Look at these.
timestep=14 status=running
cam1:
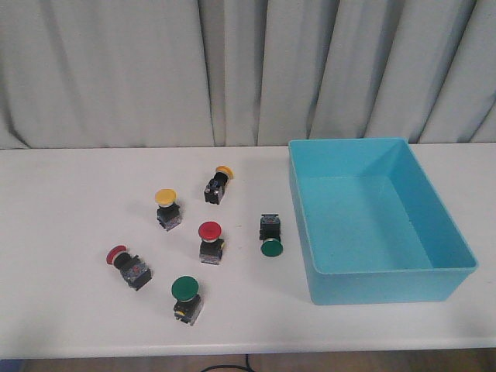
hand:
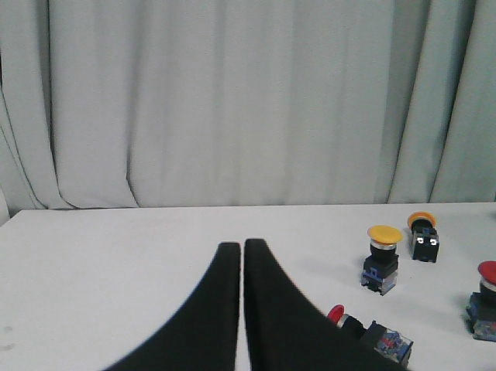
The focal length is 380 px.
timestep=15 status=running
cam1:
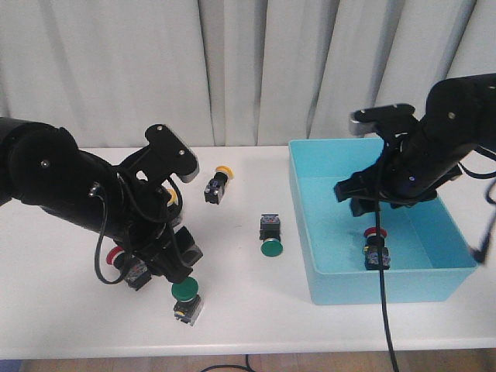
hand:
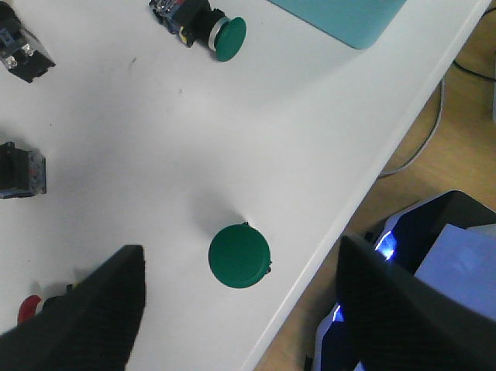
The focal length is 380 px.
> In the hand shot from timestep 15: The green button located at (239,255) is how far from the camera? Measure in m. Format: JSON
{"result_m": 0.230}
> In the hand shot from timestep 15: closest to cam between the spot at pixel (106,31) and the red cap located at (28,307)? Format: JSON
{"result": "red cap located at (28,307)"}
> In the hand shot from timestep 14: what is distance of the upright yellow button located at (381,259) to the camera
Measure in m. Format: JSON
{"result_m": 0.455}
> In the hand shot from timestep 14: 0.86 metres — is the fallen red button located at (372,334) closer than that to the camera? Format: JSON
{"result": true}
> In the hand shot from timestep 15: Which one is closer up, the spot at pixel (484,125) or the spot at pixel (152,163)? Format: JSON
{"result": "spot at pixel (152,163)"}
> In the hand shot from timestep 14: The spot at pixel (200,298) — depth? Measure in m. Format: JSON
{"result_m": 0.081}
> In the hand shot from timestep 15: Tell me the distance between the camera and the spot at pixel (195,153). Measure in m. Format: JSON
{"result_m": 0.323}
